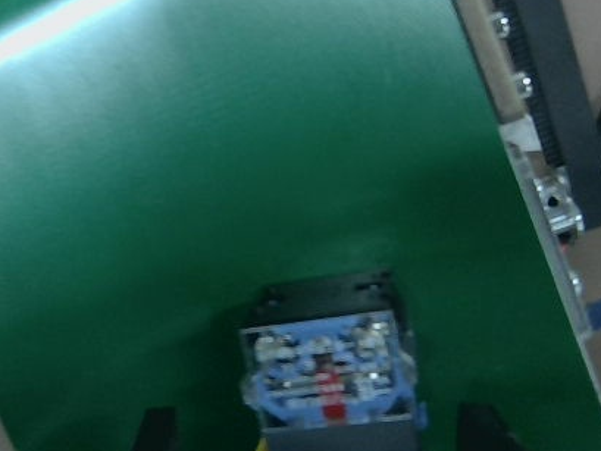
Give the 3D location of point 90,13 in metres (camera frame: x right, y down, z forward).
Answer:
(-0.050, -0.050, 0.158)

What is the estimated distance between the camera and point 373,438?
15.1 cm

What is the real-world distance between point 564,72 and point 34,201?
135 mm

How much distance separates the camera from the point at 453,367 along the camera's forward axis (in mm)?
168

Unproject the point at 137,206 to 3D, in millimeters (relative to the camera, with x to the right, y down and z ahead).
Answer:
(-41, -5, 167)

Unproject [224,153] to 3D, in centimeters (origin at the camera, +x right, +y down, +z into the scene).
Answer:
(-1.8, -1.7, 16.2)

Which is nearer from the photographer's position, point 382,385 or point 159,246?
point 382,385

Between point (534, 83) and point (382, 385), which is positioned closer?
point (382, 385)

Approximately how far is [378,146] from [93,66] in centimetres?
7.1

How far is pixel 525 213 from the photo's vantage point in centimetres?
15.7

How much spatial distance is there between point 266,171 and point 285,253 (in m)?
0.02

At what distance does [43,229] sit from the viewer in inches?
6.74

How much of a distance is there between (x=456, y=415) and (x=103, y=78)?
11.8cm

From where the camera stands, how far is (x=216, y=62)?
0.516 ft

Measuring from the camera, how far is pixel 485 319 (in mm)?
164

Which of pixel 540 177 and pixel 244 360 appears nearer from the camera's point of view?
pixel 244 360

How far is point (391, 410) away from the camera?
0.15 meters

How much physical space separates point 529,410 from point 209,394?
0.08m

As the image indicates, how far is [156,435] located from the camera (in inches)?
5.50

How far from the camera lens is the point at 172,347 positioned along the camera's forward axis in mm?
175

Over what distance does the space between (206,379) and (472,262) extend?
73mm
